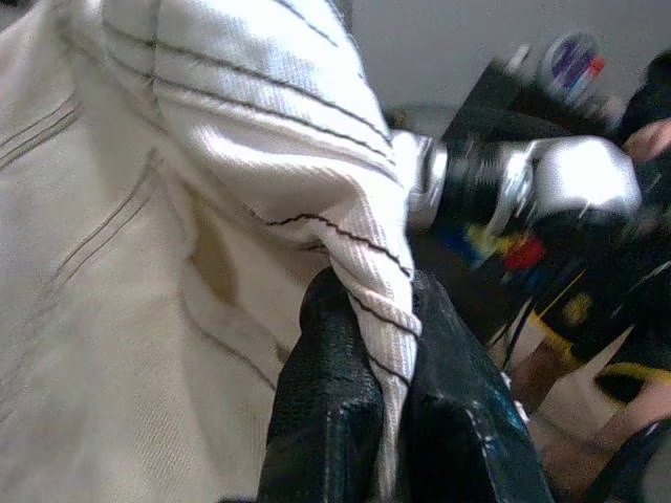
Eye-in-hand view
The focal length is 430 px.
Q1. Give the depth of point <445, 343> relative to the camera. Measure in metres. Leave out the unit.
A1. 0.062

Q2. Tell me if point <281, 94> is nearer to the camera than 0.1 meters.
A2. Yep

Q3. point <310, 21> vs point <621, 410>, which is further away
A3. point <621, 410>

Q4. Check whether the distance from the camera to point <397, 191> is below 0.04 meters.
A4. Nope

Q5. For this image, determine the depth of point <280, 53>. Measure in metres. Leave out the unit.
A5. 0.069

Q6. Looking at this photo, what's the depth of point <361, 268> in metres? Leave out the unit.
A6. 0.065

Q7. Compute the norm of the vector from point <361, 268> to point <281, 94>. Measure in metres. Leave out the unit.
A7. 0.032

